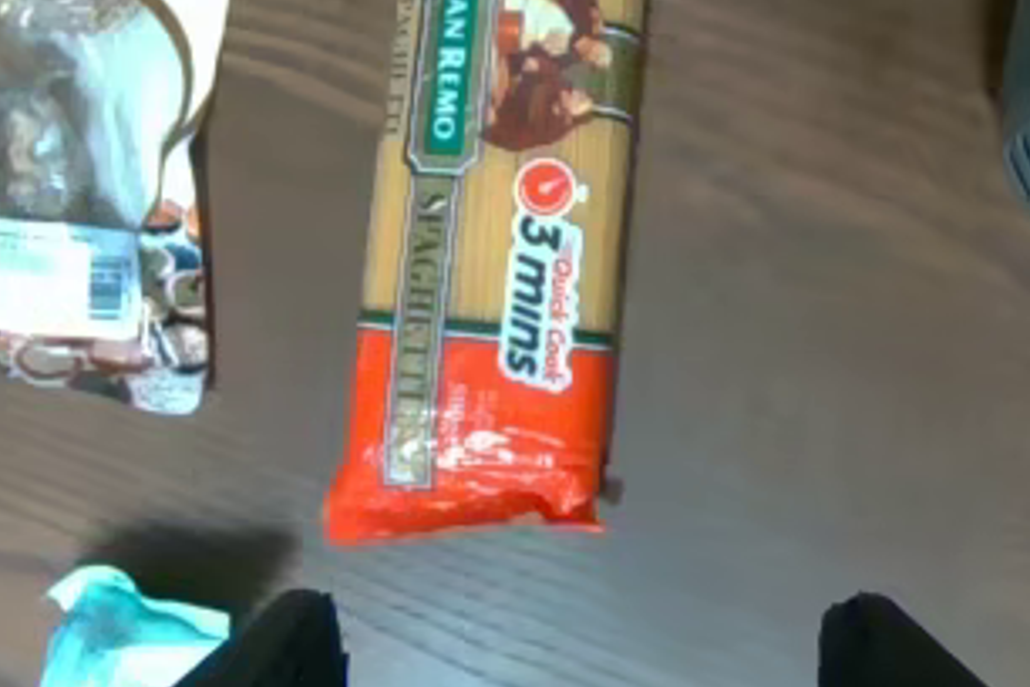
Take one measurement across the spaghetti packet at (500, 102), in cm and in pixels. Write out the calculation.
True size ≈ 8.2 cm
Edges: (392, 90), (630, 117)
Apparent size = √((630 − 392)² + (117 − 90)²) = 240 px
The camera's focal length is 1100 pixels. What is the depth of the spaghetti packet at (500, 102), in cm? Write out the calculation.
Depth = focal length × true size ÷ apparent size = 1100 × 8.2 ÷ 240 = 37.6 cm
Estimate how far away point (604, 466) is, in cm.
38.3
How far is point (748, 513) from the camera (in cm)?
37.9
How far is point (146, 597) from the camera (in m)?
0.397
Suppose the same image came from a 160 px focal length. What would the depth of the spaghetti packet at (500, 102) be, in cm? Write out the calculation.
Depth = focal length × true size ÷ apparent size = 160 × 8.2 ÷ 240 = 5.5 cm
